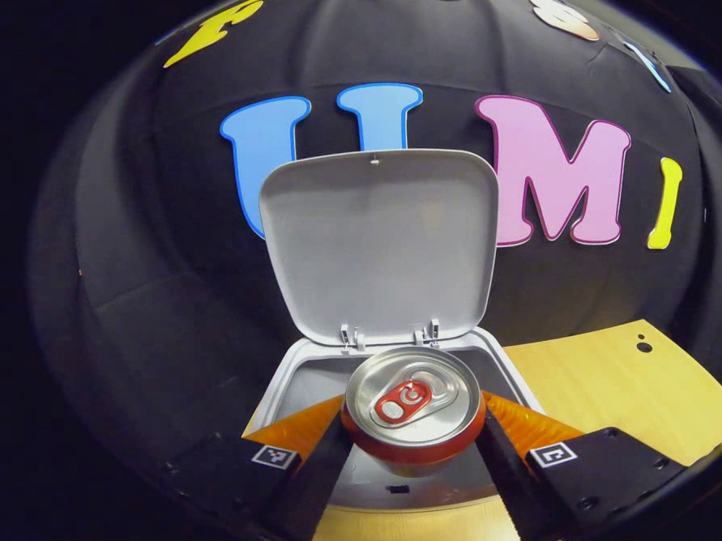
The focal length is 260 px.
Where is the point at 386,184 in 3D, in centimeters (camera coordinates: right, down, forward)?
(1.7, -7.3, 18.3)

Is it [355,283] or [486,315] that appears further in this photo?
[486,315]

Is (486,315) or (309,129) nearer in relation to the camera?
(309,129)

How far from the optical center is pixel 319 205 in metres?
0.19

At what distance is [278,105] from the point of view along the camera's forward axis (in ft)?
1.07

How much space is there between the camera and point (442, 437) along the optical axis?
79 mm

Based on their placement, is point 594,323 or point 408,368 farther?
point 594,323

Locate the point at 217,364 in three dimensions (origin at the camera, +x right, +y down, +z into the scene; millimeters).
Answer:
(-408, 279, 592)

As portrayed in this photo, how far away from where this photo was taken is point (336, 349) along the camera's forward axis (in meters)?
0.26

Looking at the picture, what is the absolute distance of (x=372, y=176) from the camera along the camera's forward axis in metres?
0.18

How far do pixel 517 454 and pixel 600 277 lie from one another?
0.61 m

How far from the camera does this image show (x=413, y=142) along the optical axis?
0.35 m

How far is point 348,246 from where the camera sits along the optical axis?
215 mm

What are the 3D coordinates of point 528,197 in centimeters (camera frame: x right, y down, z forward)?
(28.0, -14.8, 36.0)

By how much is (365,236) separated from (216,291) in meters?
0.45

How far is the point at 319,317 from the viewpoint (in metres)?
0.26

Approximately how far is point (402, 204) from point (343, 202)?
46 mm

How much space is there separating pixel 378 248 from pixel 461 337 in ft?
0.46

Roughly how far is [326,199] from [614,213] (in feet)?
1.86

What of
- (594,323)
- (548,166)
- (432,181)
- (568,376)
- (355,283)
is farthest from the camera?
(594,323)

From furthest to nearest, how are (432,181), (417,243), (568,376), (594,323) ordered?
(594,323)
(568,376)
(417,243)
(432,181)

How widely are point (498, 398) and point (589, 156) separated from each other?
50.9cm

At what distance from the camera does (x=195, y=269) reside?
0.48 meters
